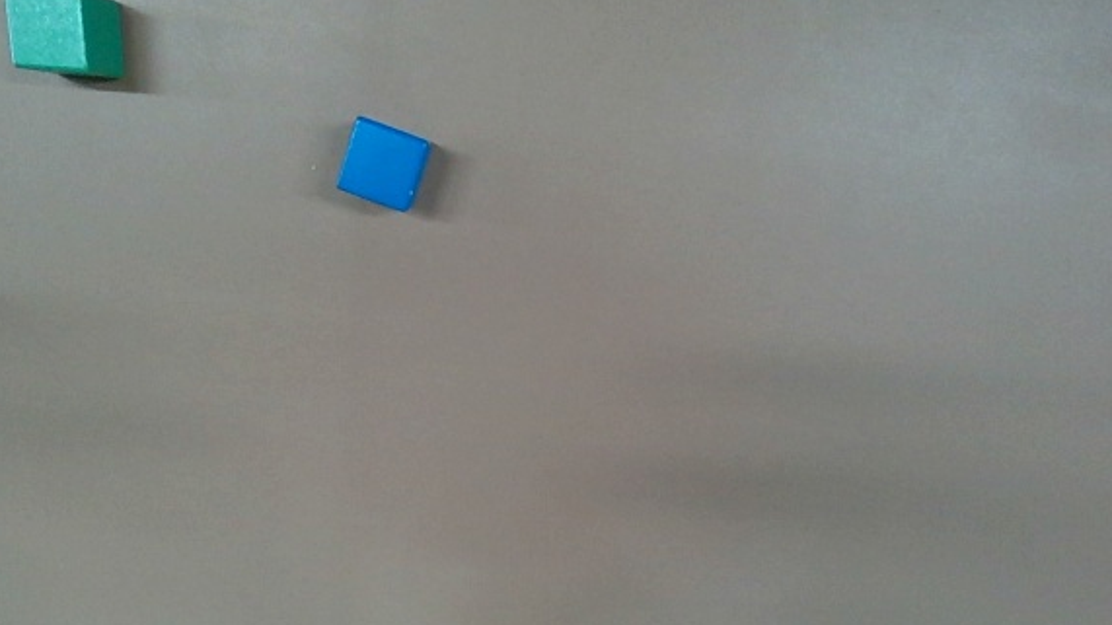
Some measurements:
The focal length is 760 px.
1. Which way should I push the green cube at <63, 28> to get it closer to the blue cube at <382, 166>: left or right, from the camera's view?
Right.
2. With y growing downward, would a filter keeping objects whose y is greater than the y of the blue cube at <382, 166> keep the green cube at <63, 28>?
No.
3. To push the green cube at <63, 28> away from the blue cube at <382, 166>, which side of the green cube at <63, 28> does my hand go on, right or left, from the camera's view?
Right.
